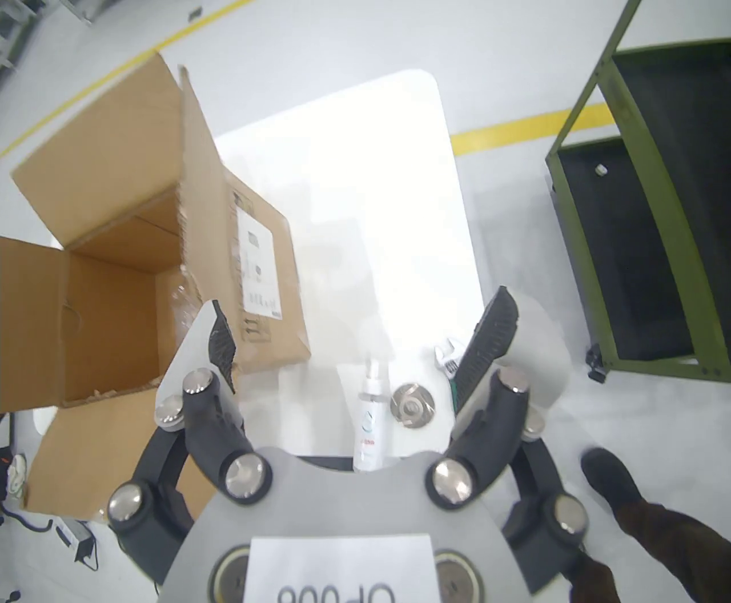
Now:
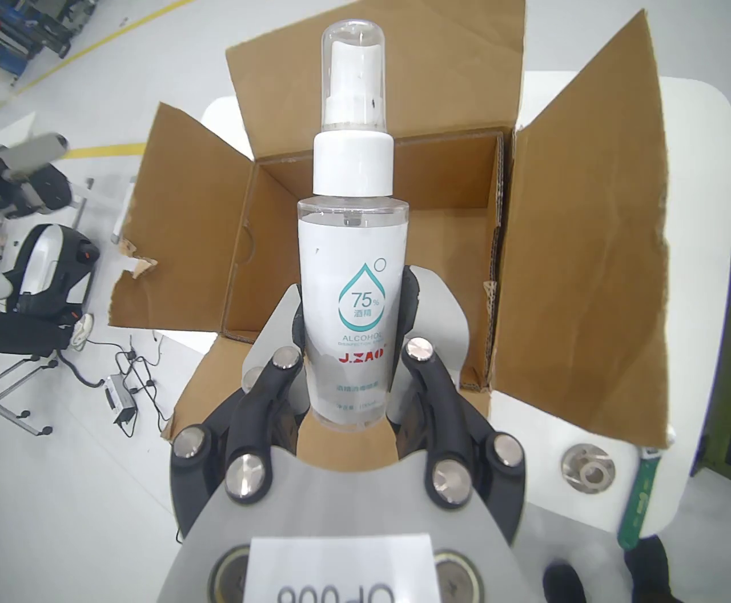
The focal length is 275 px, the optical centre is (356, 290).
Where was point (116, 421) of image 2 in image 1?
[77, 558]
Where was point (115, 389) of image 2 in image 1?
[65, 524]
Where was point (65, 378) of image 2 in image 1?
[15, 533]
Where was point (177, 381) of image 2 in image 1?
hidden
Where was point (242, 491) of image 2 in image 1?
on the gripper
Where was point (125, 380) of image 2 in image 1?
hidden
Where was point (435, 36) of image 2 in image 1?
[133, 121]
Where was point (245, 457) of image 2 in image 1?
on the gripper
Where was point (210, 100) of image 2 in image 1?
hidden
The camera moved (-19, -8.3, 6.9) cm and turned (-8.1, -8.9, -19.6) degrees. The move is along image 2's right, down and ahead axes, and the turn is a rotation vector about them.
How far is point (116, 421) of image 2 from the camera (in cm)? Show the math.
In image 1: (77, 558)
Lens distortion: too large to triangulate
Estimated depth ≈ 141.6 cm
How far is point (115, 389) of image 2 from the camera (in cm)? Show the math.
In image 1: (65, 524)
Lens distortion: too large to triangulate
Estimated depth ≈ 143.8 cm
